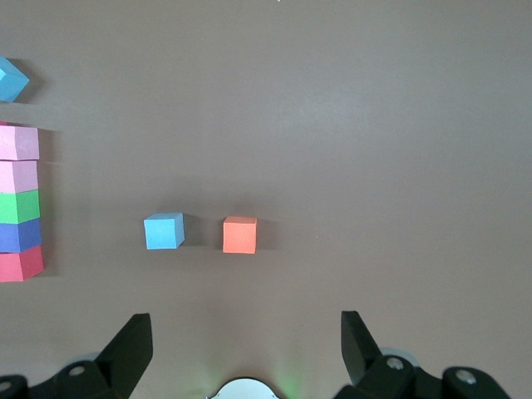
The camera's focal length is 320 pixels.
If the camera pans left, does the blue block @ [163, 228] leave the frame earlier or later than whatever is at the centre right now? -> later
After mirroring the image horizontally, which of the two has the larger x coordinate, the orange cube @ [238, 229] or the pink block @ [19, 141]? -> the pink block
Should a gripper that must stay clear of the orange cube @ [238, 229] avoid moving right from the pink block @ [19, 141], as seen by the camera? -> yes
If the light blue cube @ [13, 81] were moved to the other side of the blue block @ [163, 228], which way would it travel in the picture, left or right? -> right
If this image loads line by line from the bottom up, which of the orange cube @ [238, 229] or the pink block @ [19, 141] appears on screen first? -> the orange cube
